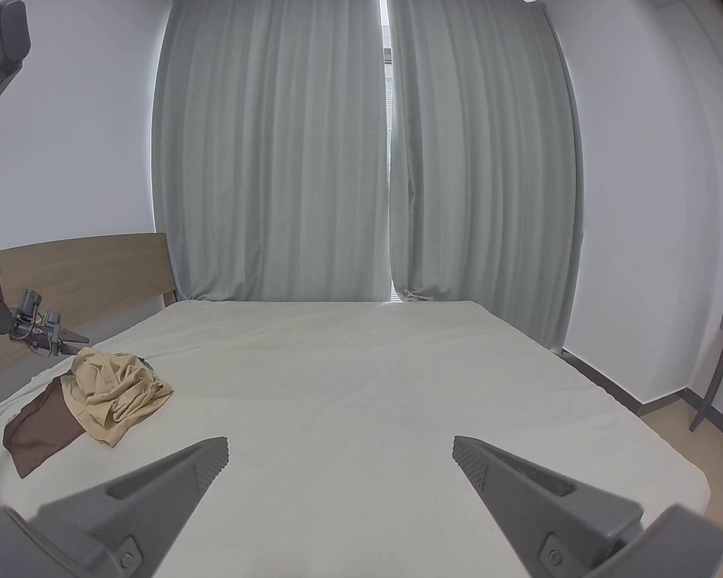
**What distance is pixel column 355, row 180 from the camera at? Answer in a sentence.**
Its depth is about 4.4 ft.

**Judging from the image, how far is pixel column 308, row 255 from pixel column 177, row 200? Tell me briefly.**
Approximately 3.1 ft.

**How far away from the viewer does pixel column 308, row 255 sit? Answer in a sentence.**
Pixel column 308, row 255 sits about 4.7 ft away.

